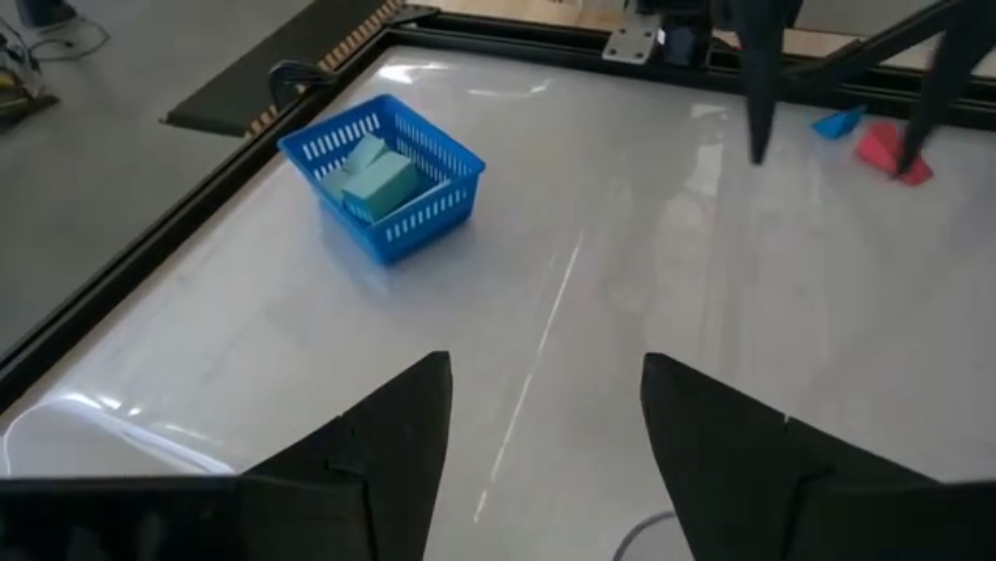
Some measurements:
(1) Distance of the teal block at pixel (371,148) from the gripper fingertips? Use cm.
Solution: The teal block at pixel (371,148) lies roughly 39.9 cm from the fingertips.
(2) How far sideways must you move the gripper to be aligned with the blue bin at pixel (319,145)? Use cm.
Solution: With respect to the gripper tips, the lateral displacement of the blue bin is 17.7 cm left.
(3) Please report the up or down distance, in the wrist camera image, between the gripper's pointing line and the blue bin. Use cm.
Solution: In the gripper frame, the vertical correction needed to align with the blue bin is 1.9 cm up.
